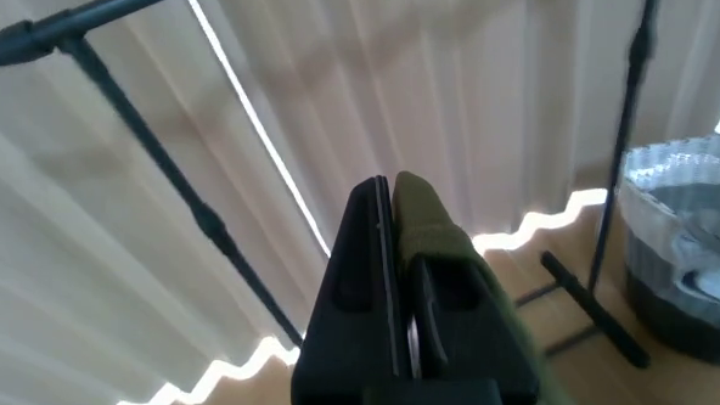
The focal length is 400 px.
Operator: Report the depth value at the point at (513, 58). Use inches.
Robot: Roughly 35.8 inches.
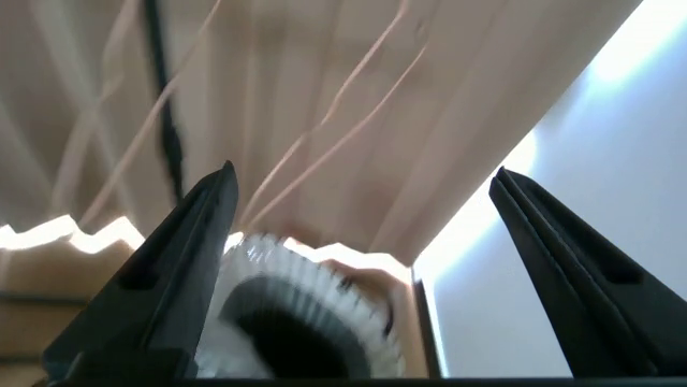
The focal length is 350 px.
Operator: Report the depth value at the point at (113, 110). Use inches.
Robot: Roughly 29.4 inches.
